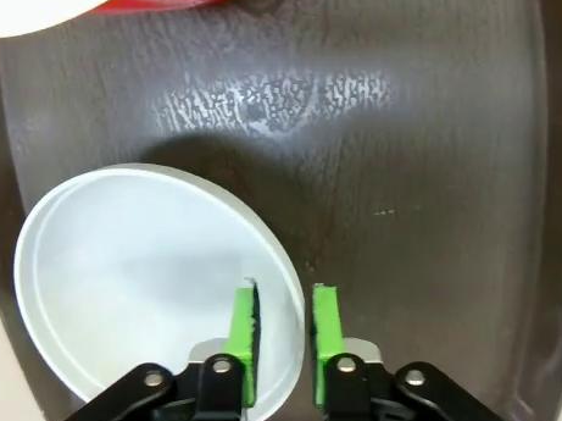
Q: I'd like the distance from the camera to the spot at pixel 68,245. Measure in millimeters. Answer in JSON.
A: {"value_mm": 154}
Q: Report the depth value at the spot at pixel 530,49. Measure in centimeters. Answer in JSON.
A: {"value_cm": 15.4}
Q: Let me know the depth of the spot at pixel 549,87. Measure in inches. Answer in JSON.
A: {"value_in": 6.2}
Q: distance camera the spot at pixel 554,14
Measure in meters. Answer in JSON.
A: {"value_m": 0.145}
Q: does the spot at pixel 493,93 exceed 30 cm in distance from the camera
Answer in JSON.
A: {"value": false}
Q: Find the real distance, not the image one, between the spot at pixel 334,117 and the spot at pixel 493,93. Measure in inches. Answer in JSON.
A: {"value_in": 2.6}
